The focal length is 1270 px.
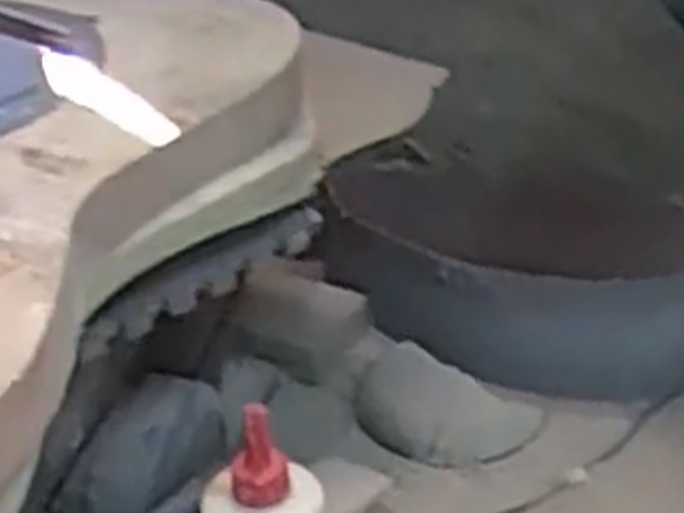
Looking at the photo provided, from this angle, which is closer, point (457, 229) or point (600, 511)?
point (600, 511)

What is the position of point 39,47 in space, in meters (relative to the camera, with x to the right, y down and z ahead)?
(-0.164, -0.113, 0.689)

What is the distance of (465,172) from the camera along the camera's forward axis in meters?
1.171

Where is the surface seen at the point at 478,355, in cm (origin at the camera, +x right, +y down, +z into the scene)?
(10.9, 7.9, 101.8)

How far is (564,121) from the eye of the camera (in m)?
1.105

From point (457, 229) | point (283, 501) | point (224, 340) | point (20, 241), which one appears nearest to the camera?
point (20, 241)

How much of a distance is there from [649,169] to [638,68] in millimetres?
130

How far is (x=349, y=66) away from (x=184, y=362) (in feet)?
0.771

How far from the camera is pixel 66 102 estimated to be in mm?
652

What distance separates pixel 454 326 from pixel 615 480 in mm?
174

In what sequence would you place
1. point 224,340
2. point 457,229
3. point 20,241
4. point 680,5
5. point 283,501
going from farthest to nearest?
point 457,229 → point 224,340 → point 680,5 → point 283,501 → point 20,241

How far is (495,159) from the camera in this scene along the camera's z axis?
1155mm

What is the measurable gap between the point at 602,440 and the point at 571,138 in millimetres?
291

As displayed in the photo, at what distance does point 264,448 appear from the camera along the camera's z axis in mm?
651

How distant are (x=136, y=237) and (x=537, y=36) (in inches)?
18.85

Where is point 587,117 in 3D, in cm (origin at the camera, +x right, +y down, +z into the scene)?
(21.4, -12.1, 110.0)

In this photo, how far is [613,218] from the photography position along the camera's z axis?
47.45 inches

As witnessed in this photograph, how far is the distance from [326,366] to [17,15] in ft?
1.473

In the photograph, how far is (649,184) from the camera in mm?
1162

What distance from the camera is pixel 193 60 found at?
2.348 feet

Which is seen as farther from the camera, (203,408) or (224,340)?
(224,340)

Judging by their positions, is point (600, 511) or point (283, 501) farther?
point (600, 511)

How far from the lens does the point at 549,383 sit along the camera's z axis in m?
1.030
